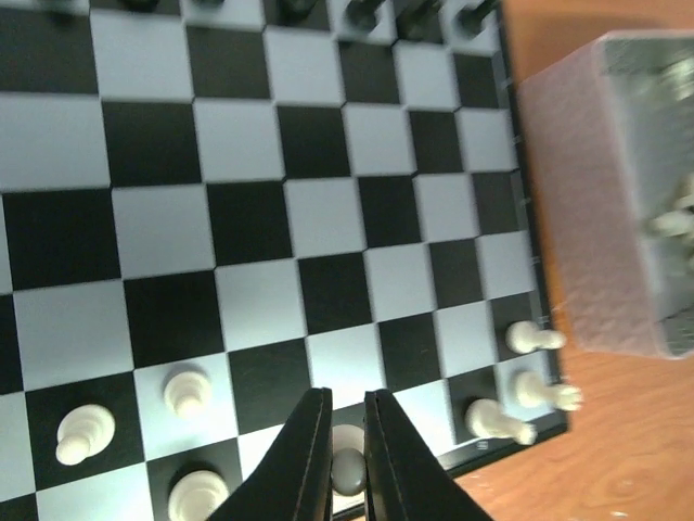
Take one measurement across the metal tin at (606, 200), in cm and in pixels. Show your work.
True size ~ 16.8 cm
Endpoints: (606, 34), (606, 351)
Apparent size = 351 - 34 = 317 px
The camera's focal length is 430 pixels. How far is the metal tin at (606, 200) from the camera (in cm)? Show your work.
Depth = focal length * true size / apparent size = 430 * 16.8 / 317 = 22.8 cm
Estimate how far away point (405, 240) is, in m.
0.193
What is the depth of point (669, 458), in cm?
28.1
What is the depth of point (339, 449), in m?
0.087
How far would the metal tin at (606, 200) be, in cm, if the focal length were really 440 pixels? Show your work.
Depth = focal length * true size / apparent size = 440 * 16.8 / 317 = 23.3 cm
